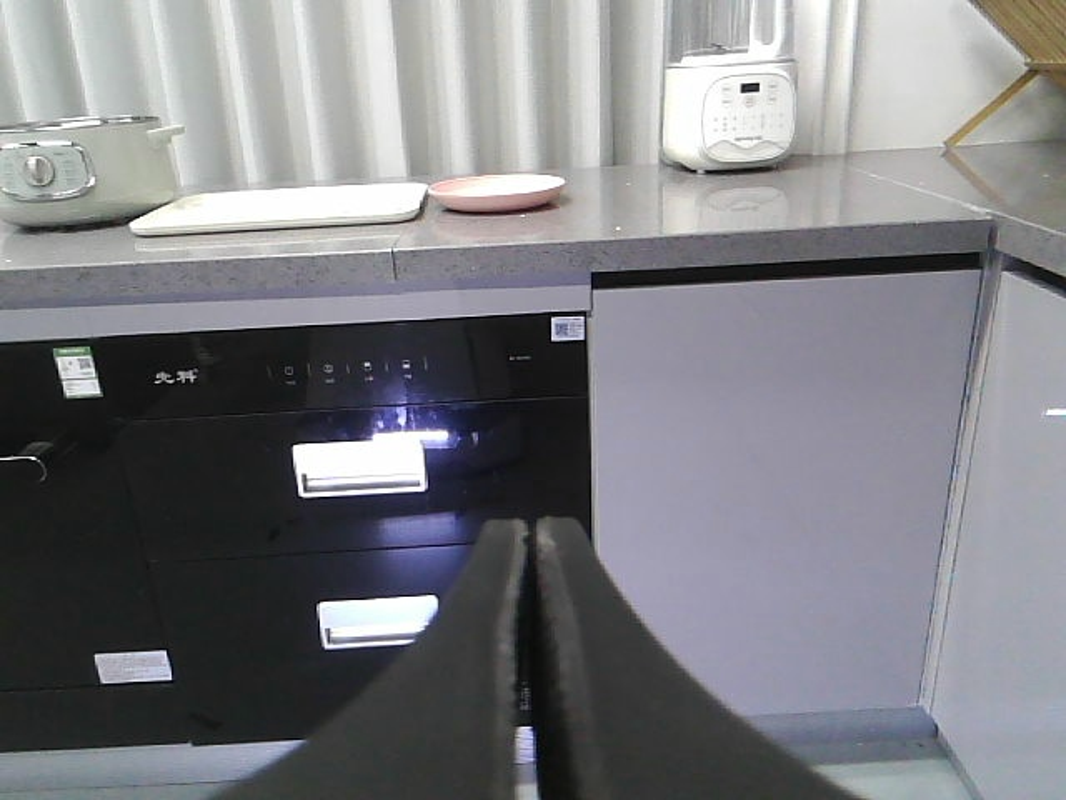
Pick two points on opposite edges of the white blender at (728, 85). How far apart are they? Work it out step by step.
Real size ≈ 20.4 cm
Edges: (665, 85), (795, 85)
Apparent size = 795 - 665 = 130 px
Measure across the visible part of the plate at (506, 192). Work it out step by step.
Real size ≈ 17.4 cm
Edges: (432, 196), (560, 190)
Apparent size = √((560 - 432)² + (196 - 190)²) = 128 px
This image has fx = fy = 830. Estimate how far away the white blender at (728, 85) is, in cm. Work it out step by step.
Distance = focal length · real size / apparent size = 830 · 20.4 / 130 = 130.2 cm
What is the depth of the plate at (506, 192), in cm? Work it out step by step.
Distance = focal length · real size / apparent size = 830 · 17.4 / 128 = 112.8 cm
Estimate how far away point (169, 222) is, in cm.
108.3
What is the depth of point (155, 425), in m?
1.022
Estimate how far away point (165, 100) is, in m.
1.487
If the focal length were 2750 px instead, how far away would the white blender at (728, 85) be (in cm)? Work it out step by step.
Distance = focal length · real size / apparent size = 2750 · 20.4 / 130 = 431.5 cm
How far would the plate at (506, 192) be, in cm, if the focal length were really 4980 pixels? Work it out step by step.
Distance = focal length · real size / apparent size = 4980 · 17.4 / 128 = 677.0 cm
